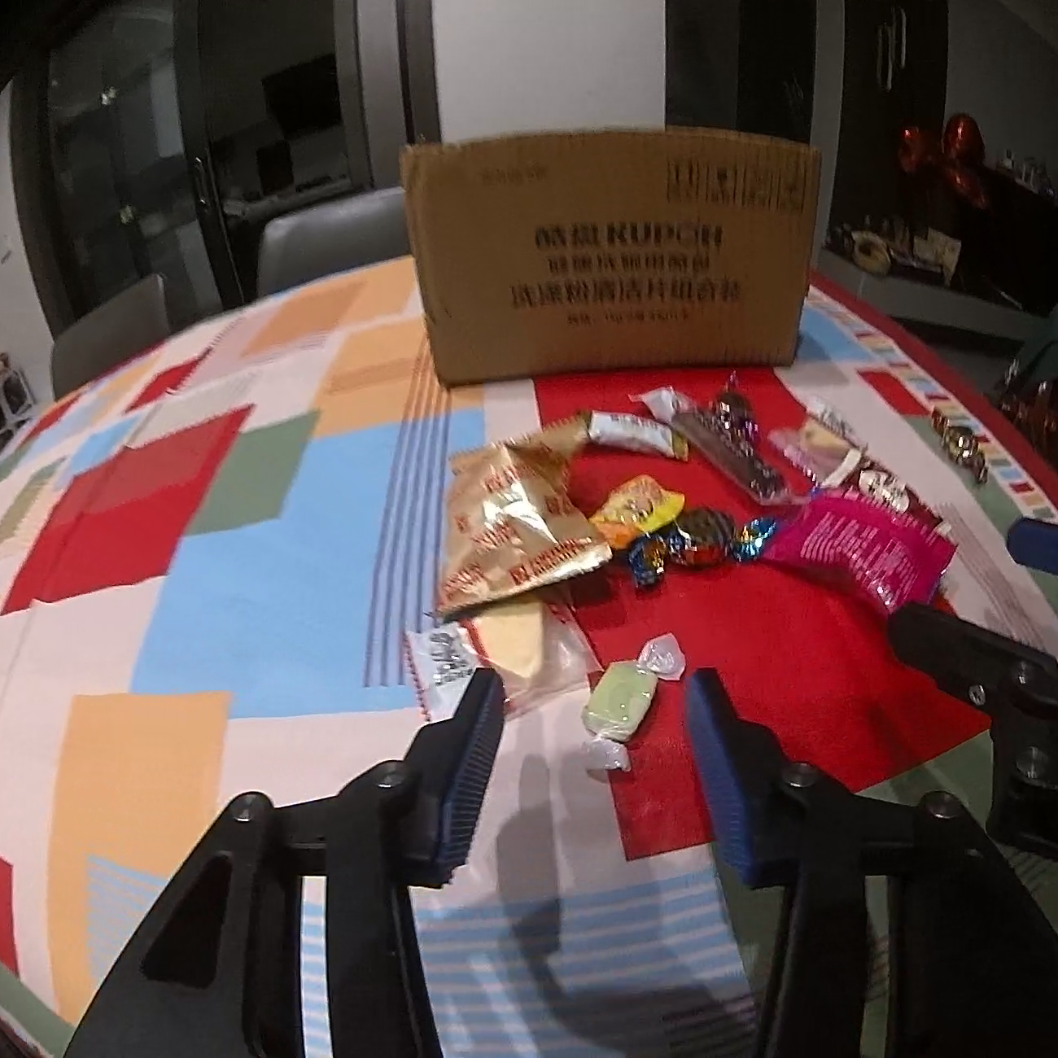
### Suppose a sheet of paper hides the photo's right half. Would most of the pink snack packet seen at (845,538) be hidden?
yes

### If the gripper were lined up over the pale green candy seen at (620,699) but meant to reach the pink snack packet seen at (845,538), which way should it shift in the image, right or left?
right

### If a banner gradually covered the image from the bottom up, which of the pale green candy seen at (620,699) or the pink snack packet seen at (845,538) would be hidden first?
the pale green candy

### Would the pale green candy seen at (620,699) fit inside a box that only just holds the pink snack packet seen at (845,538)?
yes

